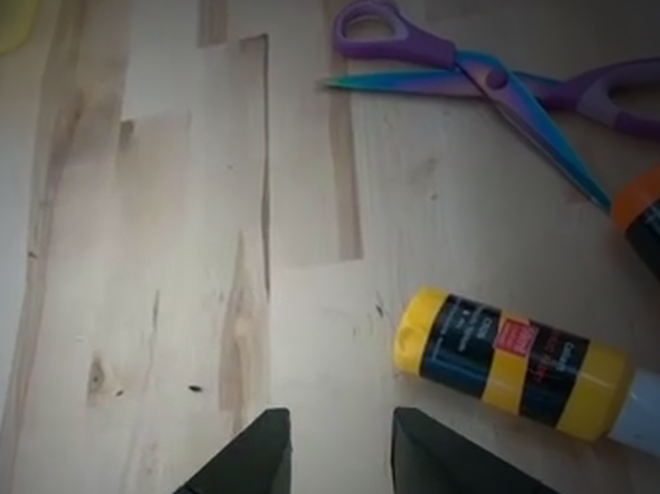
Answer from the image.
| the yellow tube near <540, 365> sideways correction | right 0.074 m |
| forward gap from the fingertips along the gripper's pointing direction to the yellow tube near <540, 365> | 0.089 m |
